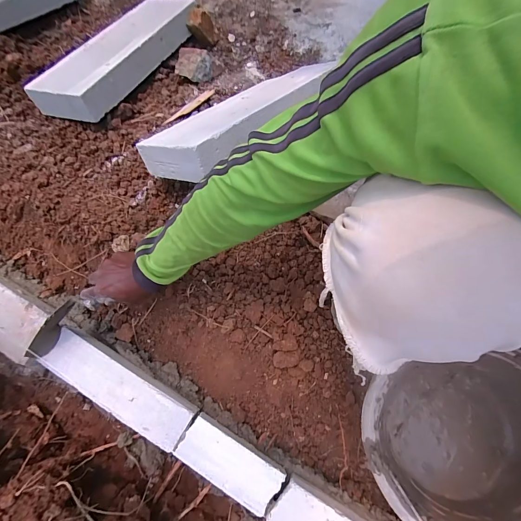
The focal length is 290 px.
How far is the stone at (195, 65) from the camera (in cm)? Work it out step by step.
Endpoints: (174, 66), (212, 66)
True span: about 11.8 cm
Apparent span = 212 - 174 = 38 px
Distance = focal length * true span / apparent span = 290 * 11.8 / 38 = 90.1 cm
